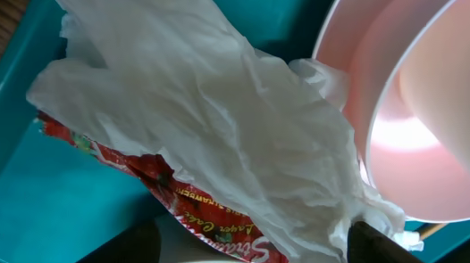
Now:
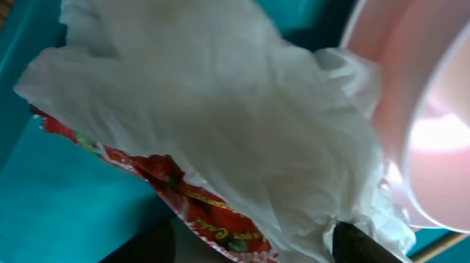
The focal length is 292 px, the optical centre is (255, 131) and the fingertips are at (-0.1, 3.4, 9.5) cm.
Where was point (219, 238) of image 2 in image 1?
[206, 230]
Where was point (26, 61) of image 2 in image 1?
[35, 72]
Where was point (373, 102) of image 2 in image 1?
[341, 104]
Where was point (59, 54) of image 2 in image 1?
[63, 66]
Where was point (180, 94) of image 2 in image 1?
[167, 99]
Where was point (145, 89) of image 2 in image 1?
[138, 96]
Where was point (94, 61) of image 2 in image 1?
[92, 72]
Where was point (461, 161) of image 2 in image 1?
[425, 159]
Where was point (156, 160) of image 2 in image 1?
[148, 160]
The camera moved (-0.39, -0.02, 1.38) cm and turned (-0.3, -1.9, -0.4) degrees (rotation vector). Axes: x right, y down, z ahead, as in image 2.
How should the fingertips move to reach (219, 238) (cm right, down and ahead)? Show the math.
In image 1: (206, 230)
Lens distortion: small
Without the rotation = (206, 230) rotated by (0.3, 1.9, 0.4) degrees = (215, 227)
Shift in y = 227 - 238 = -11 px
Pixels from centre = 227 - 131 = 96 px
Depth = (focal length × move down - pixels from centre × move ahead) / shift = (292 × (-0.02) - 96 × 1.38) / (-11) = (-5.84 - 132.48) / (-11) = -138.32 / (-11) = 12.6 cm
Right of the camera = (x - centre x) × depth / focal length = (219 - 255) × 12.6 / 292 = -1.6 cm
Down from the camera = (y - centre y) × depth / focal length = (238 - 131) × 12.6 / 292 = 4.6 cm
From the fingertips = (right, down, depth) - fingertips = (-1.6, 4.6, 12.6) - (-0.1, 3.4, 9.5) = (-1.5, 1.2, 3.1) cm
Between the fingers? no
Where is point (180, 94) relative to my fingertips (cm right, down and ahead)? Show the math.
In image 1: (167, 99)
Lens distortion: small
Without the rotation = (167, 99) rotated by (0.3, 1.9, 0.4) degrees = (178, 97)
Shift in y = 97 - 94 = 3 px, too small to triangulate
Depth ≈ 8.9 cm
Right of the camera = (x - centre x) × depth / focal length = (180 - 255) × 8.9 / 292 = -2.3 cm
Down from the camera = (y - centre y) × depth / focal length = (94 - 131) × 8.9 / 292 = -1.1 cm
From the fingertips = (right, down, depth) - fingertips = (-2.3, -1.1, 8.9) - (-0.1, 3.4, 9.5) = (-2.2, -4.5, -0.6) cm
Between the fingers? no
